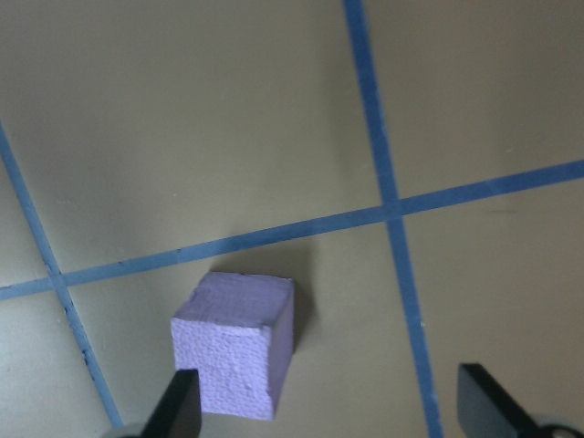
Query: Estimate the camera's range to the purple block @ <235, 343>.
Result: 21.6 centimeters
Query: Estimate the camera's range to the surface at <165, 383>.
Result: 30.6 centimeters
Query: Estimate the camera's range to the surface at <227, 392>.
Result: 22.3 centimeters
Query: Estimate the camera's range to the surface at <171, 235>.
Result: 27.4 centimeters
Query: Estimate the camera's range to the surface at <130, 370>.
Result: 30.9 centimeters
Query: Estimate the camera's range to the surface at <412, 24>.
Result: 21.8 centimeters
